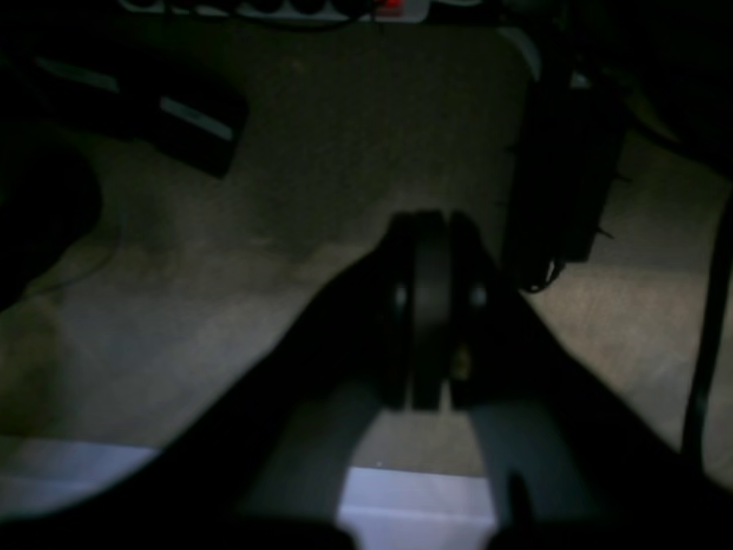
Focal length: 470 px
Prompt: The point at (273, 265) or the point at (10, 466), which one's closer?
Response: point at (273, 265)

Prompt: How far is the point at (3, 363) from me, looking through this camera, in millimeters? Number only.
Response: 1028

Prompt: Depth to the point at (510, 166), please. (in millimeters) Number only.
Response: 652

Prompt: Which is nearer in depth, the point at (264, 256) or the point at (249, 84)?
Response: point at (249, 84)

